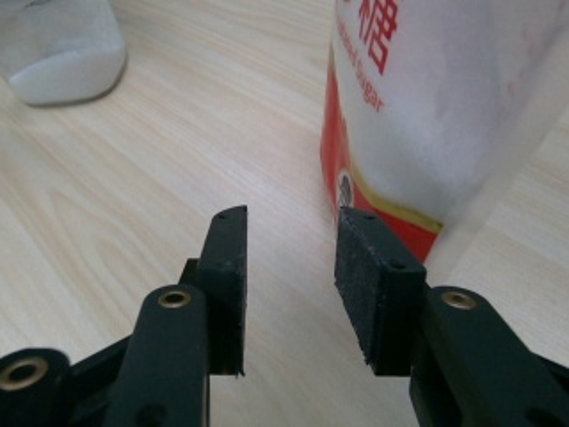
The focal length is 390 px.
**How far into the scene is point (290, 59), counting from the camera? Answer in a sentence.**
Seen from the camera, point (290, 59) lies at a depth of 26.4 cm.

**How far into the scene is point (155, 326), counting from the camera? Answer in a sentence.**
Seen from the camera, point (155, 326) lies at a depth of 6.2 cm.

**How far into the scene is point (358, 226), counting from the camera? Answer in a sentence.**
Seen from the camera, point (358, 226) lies at a depth of 9.2 cm.

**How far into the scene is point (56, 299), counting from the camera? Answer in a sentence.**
Seen from the camera, point (56, 299) lies at a depth of 16.9 cm.

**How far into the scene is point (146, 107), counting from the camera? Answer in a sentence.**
Seen from the camera, point (146, 107) lies at a depth of 24.3 cm.

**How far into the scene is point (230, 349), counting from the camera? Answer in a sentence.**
Seen from the camera, point (230, 349) lies at a depth of 7.8 cm.

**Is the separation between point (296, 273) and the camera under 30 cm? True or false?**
true

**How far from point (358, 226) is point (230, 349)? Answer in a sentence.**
In the real scene, point (230, 349) and point (358, 226) are separated by 4.0 cm, point to point.

